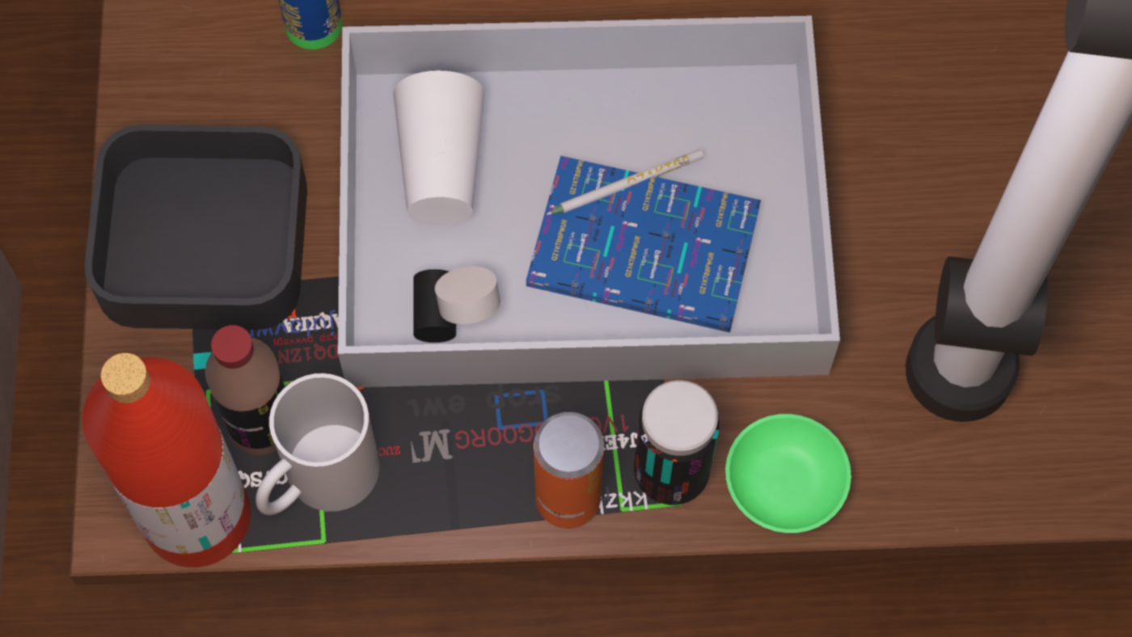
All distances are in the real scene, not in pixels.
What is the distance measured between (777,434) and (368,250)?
1.247 ft

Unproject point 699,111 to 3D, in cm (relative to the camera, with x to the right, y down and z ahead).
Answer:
(11.7, -18.1, 184.9)

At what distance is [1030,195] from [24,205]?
1.49 metres

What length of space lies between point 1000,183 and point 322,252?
0.59m

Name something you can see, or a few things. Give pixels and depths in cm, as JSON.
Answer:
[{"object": "cylinder", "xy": [467, 295], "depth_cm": 170.4}, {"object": "jar", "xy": [676, 442], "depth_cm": 159.1}]

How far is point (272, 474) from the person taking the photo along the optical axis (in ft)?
5.31

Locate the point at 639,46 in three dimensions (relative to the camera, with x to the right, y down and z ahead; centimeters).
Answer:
(6.3, -23.6, 183.1)

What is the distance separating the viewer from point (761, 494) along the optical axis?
171.2cm

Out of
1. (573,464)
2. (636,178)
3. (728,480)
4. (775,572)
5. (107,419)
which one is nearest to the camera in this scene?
(107,419)

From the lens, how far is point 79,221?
2535 mm

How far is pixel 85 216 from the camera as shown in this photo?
253.7cm

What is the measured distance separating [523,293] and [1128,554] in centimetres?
94.1

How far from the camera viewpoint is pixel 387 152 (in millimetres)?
1832

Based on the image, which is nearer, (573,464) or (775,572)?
(573,464)

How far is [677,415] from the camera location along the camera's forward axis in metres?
1.60

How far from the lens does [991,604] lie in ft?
7.72

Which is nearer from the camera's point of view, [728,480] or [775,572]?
[728,480]

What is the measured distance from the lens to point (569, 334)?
1766 mm
